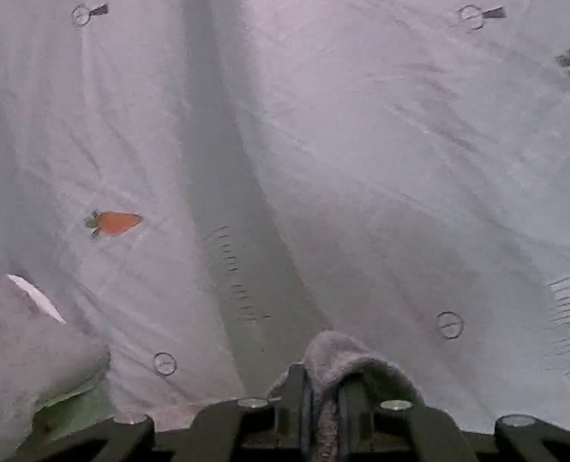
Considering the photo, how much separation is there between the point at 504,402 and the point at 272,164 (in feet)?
1.196

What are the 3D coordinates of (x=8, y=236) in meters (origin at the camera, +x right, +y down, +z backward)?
(-0.356, 0.006, -0.669)

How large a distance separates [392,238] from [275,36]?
0.259m

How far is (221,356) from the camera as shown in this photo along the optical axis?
651 mm

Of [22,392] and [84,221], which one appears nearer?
[22,392]

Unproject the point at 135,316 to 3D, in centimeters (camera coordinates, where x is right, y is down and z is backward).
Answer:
(-17.4, 9.8, -63.7)

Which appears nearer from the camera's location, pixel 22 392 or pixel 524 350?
pixel 22 392

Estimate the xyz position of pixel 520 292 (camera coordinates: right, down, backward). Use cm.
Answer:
(24.8, 6.5, -56.3)

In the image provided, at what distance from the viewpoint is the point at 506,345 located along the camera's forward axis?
0.566 meters

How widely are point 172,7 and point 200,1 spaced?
35 millimetres

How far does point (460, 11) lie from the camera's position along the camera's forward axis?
1.908 ft

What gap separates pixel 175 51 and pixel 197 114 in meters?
0.084

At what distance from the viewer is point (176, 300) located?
0.644 m

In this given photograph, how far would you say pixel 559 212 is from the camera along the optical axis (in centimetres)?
56.4

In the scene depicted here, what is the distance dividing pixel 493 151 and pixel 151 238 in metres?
0.393

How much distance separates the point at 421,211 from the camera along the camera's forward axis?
1.895 ft

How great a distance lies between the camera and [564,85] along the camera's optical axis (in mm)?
556

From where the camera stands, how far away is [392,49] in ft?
1.960

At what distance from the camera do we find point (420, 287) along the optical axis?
57.1 centimetres

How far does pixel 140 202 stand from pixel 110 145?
7.7 cm
